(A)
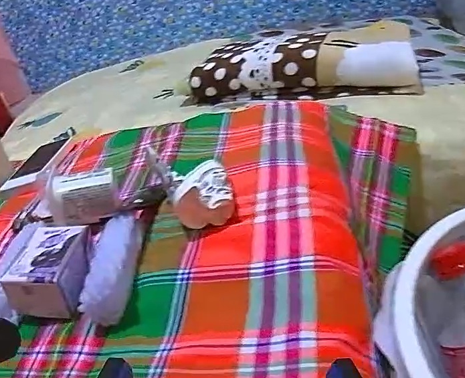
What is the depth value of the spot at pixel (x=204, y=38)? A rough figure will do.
approx. 1046 millimetres
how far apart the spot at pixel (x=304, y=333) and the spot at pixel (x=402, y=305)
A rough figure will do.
approx. 45 millimetres
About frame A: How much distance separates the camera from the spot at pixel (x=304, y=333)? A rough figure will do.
approx. 163 millimetres
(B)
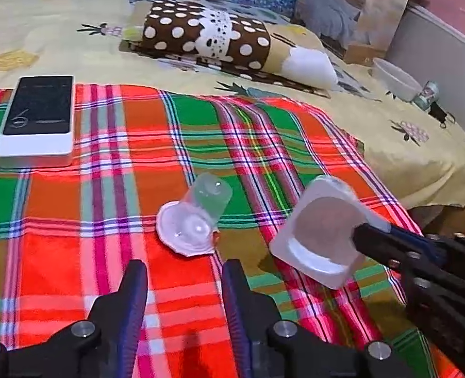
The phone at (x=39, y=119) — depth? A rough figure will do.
approx. 228 millimetres
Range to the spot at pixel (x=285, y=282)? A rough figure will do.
approx. 208 millimetres
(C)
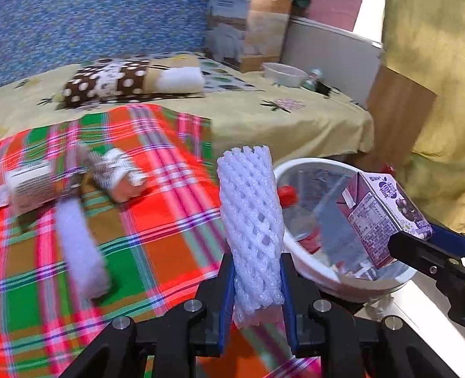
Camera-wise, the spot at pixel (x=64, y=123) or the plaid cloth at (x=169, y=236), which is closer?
the plaid cloth at (x=169, y=236)
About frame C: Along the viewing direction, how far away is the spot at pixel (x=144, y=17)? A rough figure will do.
approx. 969 millimetres
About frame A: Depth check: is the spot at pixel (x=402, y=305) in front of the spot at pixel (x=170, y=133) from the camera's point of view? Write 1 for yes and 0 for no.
1
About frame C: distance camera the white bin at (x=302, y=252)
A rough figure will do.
approx. 209 millimetres
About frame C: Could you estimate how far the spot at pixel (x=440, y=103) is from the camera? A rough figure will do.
approx. 636 millimetres
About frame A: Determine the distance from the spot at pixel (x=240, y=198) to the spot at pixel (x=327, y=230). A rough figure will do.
approx. 62 millimetres
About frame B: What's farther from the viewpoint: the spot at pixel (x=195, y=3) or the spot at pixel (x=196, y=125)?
the spot at pixel (x=195, y=3)
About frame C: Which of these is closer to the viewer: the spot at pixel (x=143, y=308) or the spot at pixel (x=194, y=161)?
the spot at pixel (x=143, y=308)
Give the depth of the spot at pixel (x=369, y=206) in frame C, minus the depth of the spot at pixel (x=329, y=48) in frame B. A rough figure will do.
-996 millimetres
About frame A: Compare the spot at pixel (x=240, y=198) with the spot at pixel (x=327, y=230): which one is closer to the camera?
the spot at pixel (x=327, y=230)
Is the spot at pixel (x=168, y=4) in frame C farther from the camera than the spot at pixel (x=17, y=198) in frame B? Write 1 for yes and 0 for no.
1
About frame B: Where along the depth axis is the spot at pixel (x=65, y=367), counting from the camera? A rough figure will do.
approx. 58 millimetres
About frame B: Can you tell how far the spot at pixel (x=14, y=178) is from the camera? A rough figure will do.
approx. 188 millimetres
